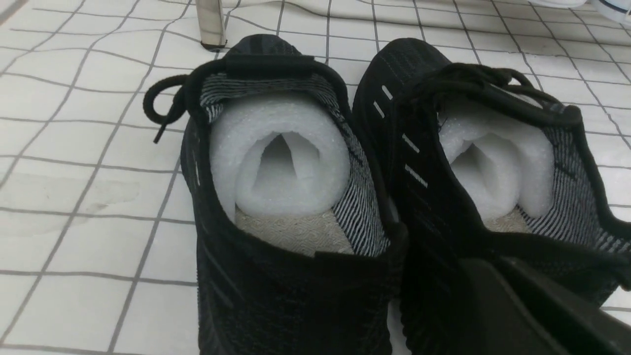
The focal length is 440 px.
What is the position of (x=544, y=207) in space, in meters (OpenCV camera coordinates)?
(0.119, 0.013, 0.234)

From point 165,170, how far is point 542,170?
0.722 feet

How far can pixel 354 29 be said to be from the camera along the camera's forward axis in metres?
0.44

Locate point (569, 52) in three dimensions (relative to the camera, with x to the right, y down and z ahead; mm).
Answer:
(249, -129, 441)

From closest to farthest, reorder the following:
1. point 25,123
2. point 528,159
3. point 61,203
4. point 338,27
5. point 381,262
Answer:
point 381,262 → point 528,159 → point 61,203 → point 25,123 → point 338,27

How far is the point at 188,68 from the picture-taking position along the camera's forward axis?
0.37m

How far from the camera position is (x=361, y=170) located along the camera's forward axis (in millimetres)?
208

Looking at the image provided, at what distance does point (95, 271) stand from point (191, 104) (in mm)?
112

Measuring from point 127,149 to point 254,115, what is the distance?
139 mm

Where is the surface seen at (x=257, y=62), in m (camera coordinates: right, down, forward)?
(-0.024, -0.049, 0.181)

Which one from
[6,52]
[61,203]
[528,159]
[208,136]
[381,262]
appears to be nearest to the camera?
[381,262]

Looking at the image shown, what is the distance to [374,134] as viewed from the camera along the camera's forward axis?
28.0 centimetres

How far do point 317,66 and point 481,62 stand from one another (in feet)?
0.92

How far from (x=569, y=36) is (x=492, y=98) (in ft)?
1.17

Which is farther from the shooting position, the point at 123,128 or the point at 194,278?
the point at 123,128

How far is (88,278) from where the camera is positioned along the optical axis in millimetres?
230

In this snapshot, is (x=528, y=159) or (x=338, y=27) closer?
(x=528, y=159)

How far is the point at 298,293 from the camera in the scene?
0.444 ft

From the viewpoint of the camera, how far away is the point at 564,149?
21.4 centimetres

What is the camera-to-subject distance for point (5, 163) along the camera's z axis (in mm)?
280

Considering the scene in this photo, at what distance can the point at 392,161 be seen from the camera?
238 millimetres

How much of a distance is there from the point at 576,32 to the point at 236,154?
435 mm

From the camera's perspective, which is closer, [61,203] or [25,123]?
[61,203]
